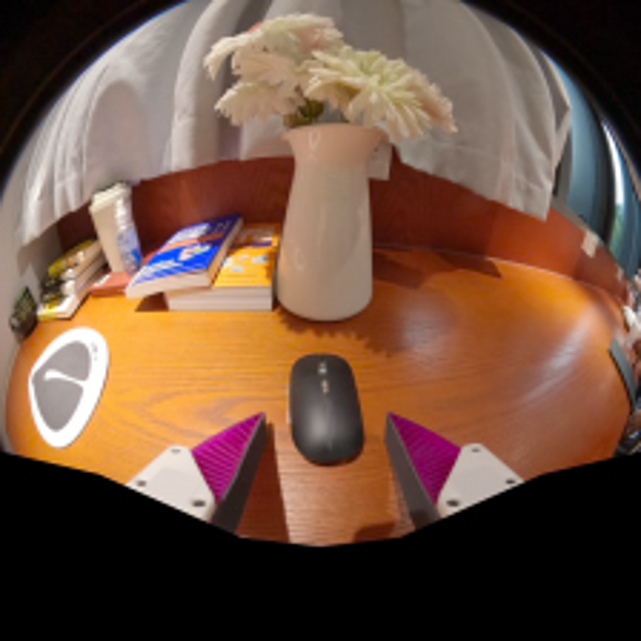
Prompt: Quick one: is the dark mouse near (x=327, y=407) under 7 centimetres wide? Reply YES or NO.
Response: YES

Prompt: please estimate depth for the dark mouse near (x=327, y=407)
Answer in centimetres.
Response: Its depth is about 18.5 centimetres.

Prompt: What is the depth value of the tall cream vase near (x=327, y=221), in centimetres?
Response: Roughly 24.5 centimetres from the viewpoint.

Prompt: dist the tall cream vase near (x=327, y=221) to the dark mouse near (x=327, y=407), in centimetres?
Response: Close to 17.9 centimetres.

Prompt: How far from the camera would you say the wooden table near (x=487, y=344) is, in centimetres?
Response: About 28.4 centimetres.

